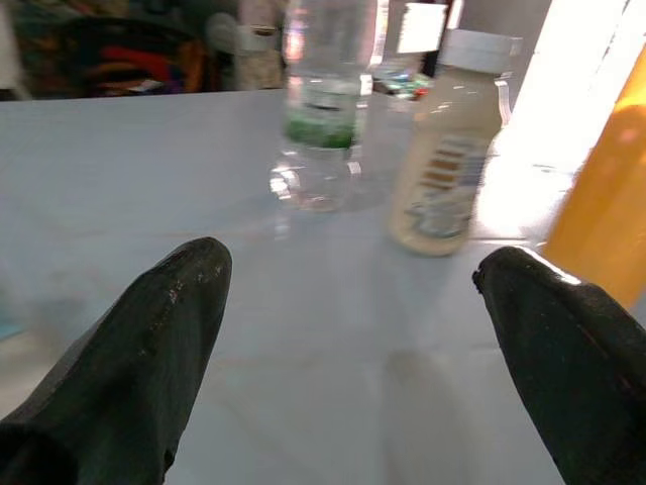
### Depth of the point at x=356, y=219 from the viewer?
12.6 inches

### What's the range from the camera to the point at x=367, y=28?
10.3 inches

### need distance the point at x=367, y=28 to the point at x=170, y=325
9.8 inches

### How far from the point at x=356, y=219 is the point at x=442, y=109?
4.3 inches

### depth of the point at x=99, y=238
9.9 inches

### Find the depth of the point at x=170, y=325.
2.6 inches

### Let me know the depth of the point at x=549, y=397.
2.9 inches

